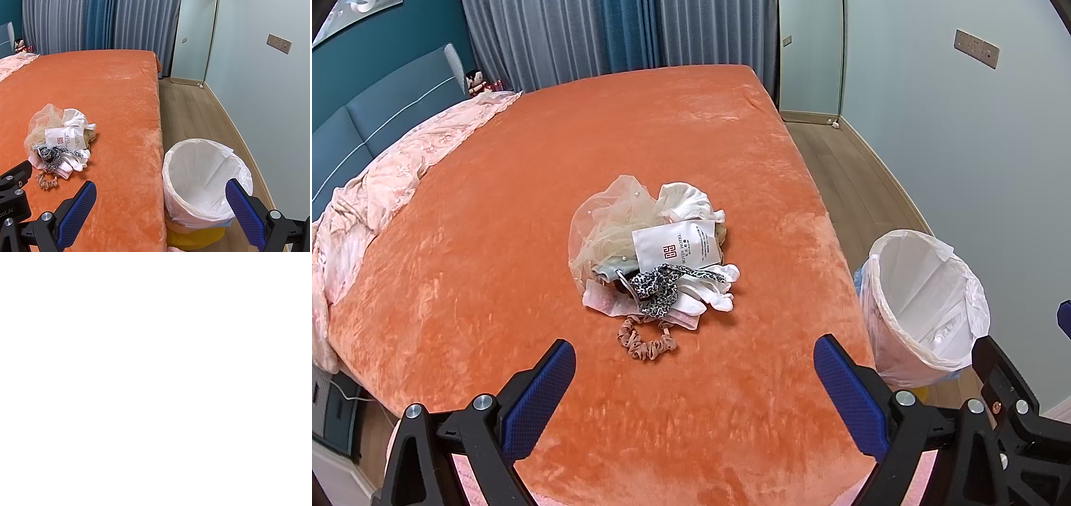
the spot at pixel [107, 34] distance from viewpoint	1.777 m.
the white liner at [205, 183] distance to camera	0.546 m.
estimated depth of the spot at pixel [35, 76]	0.926 m.
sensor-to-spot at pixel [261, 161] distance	0.962 m.
